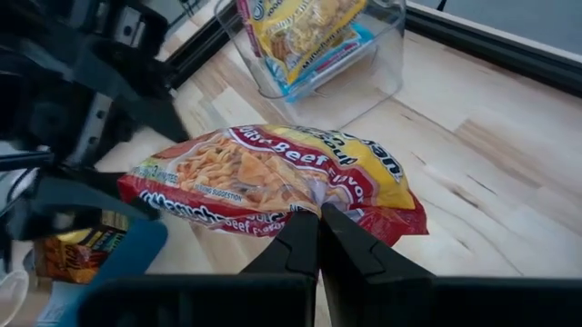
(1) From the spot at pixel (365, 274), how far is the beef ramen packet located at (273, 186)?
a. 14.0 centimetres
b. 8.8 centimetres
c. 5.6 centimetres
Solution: c.
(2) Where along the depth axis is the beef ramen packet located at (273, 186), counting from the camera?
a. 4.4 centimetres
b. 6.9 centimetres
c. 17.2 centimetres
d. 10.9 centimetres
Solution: d.
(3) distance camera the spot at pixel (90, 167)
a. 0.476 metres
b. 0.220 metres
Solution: b.
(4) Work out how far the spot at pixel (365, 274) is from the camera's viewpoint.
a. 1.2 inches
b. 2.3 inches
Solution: b.
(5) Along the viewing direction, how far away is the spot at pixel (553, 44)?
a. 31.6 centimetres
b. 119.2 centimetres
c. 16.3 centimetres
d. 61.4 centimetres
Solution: a.
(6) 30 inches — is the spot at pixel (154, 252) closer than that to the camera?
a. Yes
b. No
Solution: a.
